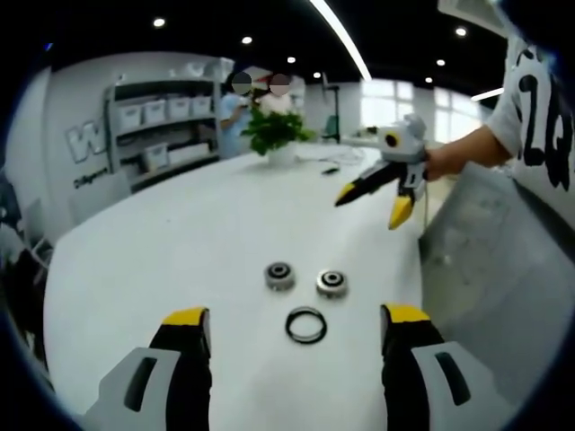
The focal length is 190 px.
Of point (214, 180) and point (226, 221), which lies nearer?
point (226, 221)

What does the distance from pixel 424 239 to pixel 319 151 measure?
122.3 cm

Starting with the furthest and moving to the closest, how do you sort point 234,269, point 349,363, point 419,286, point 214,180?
1. point 214,180
2. point 234,269
3. point 419,286
4. point 349,363

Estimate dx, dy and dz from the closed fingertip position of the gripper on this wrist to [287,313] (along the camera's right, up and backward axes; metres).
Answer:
(-0.010, -0.053, -0.095)

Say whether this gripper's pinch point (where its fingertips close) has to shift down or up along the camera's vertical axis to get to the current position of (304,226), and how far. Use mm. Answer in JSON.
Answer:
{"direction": "up", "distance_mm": 47}

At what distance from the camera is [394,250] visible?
1.002 feet

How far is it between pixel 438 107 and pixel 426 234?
5275mm

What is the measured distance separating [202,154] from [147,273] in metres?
2.562

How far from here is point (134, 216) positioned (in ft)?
1.619

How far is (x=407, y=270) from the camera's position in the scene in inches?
10.08

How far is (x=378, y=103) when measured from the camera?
3.949 metres

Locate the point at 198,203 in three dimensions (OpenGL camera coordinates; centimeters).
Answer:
(-29.8, 5.6, -55.1)

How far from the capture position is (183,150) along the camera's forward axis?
6.898 feet

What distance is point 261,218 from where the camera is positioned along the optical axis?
433mm

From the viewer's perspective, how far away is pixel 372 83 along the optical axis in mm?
3782

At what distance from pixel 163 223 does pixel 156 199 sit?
296 mm

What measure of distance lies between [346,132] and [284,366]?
17.772ft

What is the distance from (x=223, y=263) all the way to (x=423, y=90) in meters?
5.601

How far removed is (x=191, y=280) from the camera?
0.847ft

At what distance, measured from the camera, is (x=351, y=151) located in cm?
138.8

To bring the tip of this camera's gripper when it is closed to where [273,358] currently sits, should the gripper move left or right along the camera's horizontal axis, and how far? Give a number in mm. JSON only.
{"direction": "left", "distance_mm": 23}

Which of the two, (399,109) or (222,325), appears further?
(399,109)

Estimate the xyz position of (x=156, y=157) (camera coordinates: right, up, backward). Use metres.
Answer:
(-1.612, 0.754, -1.765)

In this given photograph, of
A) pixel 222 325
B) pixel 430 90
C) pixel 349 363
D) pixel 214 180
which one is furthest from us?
pixel 430 90

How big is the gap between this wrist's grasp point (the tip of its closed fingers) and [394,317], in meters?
0.061

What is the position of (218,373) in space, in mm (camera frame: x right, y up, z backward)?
(-74, -153, -137)

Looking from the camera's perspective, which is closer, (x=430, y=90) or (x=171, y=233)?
(x=171, y=233)
